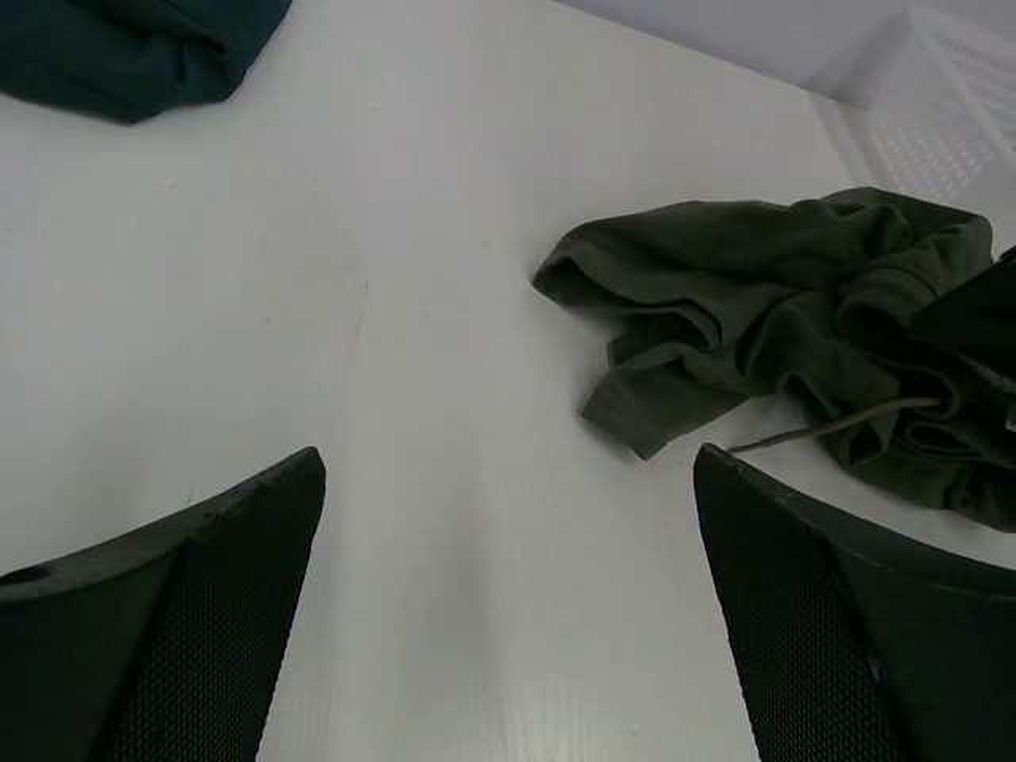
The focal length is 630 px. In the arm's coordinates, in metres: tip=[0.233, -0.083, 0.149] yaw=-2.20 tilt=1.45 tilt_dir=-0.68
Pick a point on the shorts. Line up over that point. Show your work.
Shorts: at (746, 310)
Going straight down, the gripper lands at: (388, 600)
Offset right in the picture ≈ 0.184 m
Offset up in the picture ≈ 0.164 m
Picture right, in the arm's axes = (cos(yaw), sin(yaw)) = (cos(-2.20), sin(-2.20)) = (-0.589, -0.808)
Picture up, in the arm's axes = (-sin(yaw), cos(yaw)) = (0.808, -0.589)
Move = offset right × picture right + offset up × picture up = 0.184 × (-0.589, -0.808) + 0.164 × (0.808, -0.589) = (0.024, -0.245) m
Goal = tip + move = (0.233, -0.083) + (0.024, -0.245) = (0.257, -0.328) m
Distance to move = √(0.024² + (-0.245)²) = 0.246 m
Lined up already (within 0.02 m)? 0.246 ≥ 0.02, so no
